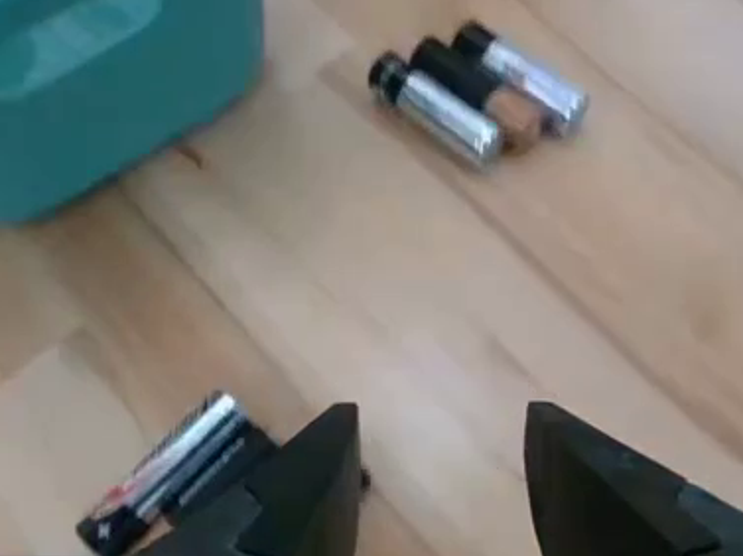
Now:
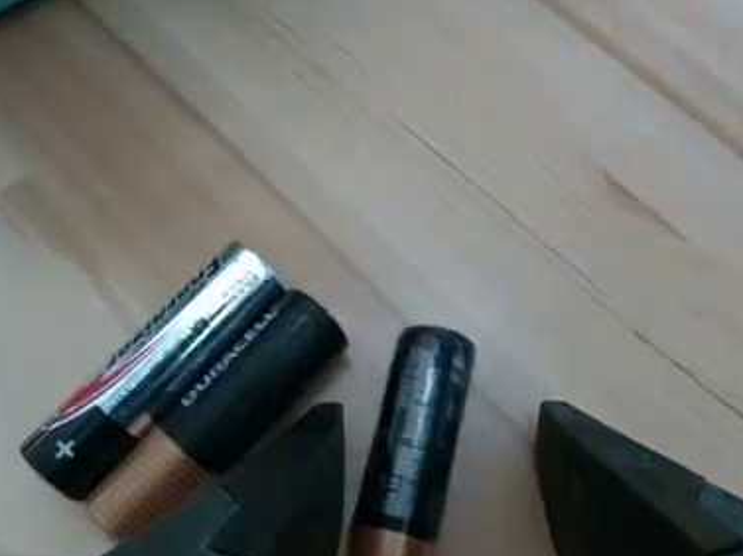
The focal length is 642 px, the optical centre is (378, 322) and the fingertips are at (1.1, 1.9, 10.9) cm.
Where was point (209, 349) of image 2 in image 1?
[199, 465]
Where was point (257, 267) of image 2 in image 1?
[233, 406]
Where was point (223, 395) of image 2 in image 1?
[207, 497]
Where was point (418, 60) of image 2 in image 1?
[363, 243]
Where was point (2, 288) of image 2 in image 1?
[65, 409]
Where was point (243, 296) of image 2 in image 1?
[223, 427]
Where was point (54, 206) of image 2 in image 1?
[102, 349]
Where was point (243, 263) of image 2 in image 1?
[224, 403]
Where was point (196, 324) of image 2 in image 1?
[192, 445]
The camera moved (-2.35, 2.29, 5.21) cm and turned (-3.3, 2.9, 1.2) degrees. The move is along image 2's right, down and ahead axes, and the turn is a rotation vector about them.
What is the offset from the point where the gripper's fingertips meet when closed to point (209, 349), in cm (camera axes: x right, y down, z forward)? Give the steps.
Same point in image 1: (199, 465)
Lens distortion: small
Without the rotation = (199, 465) rotated by (3.3, -2.9, -1.2) degrees = (168, 433)
Disparity in y = 433 − 349 = 84 px
Pixels from centre = 433 − 322 = 111 px
Depth = (focal length × move down − pixels from centre × move ahead) / disparity = (642 × 2.29 − 111 × 5.21) / 84 = (1470.18 − 578.31) / 84 = 891.87 / 84 = 10.6 cm
Right of the camera = (x − centre x) × depth / focal length = (209 − 378) × 10.6 / 642 = -2.8 cm
Down from the camera = (y − centre y) × depth / focal length = (349 − 322) × 10.6 / 642 = 0.4 cm
Offset = (right, down, depth) − fingertips = (-2.8, 0.4, 10.6) − (1.1, 1.9, 10.9) = (-3.9, -1.5, -0.3) cm
Between the fingers? maybe
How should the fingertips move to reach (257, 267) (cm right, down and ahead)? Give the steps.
Same point in image 1: (233, 406)
Lens distortion: small
Without the rotation = (233, 406) rotated by (3.3, -2.9, -1.2) degrees = (201, 373)
Disparity in y = 373 − 267 = 106 px
Pixels from centre = 373 − 322 = 51 px
Depth = (focal length × move down − pixels from centre × move ahead) / disparity = (642 × 2.29 − 51 × 5.21) / 106 = (1470.18 − 265.71) / 106 = 1204.47 / 106 = 11.4 cm
Right of the camera = (x − centre x) × depth / focal length = (257 − 378) × 11.4 / 642 = -2.1 cm
Down from the camera = (y − centre y) × depth / focal length = (267 − 322) × 11.4 / 642 = -1.0 cm
Offset = (right, down, depth) − fingertips = (-2.1, -1.0, 11.4) − (1.1, 1.9, 10.9) = (-3.2, -2.9, 0.5) cm
Between the fingers? no
